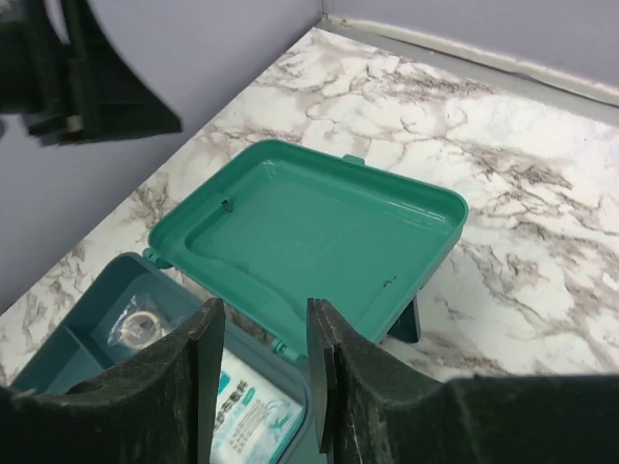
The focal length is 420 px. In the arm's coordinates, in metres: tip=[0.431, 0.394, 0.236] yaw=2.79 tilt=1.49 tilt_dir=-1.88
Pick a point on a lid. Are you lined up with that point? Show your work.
Lid: at (293, 225)
Going straight down, the gripper lands at: (381, 425)
Offset right in the image ≈ -0.035 m
Offset up in the image ≈ 0.143 m
Image right, in the arm's axes = (cos(yaw), sin(yaw)) = (cos(2.79), sin(2.79)) = (-0.939, 0.344)
Image up, in the arm's axes = (-sin(yaw), cos(yaw)) = (-0.344, -0.939)
Move = offset right × image right + offset up × image up = -0.035 × (-0.939, 0.344) + 0.143 × (-0.344, -0.939) = (-0.016, -0.146) m
New position = tip + move = (0.431, 0.394) + (-0.016, -0.146) = (0.415, 0.248) m
Length of the move = √((-0.016)² + (-0.146)²) = 0.147 m
Lined up (within 0.02 m)? 0.147 ≥ 0.02, so no
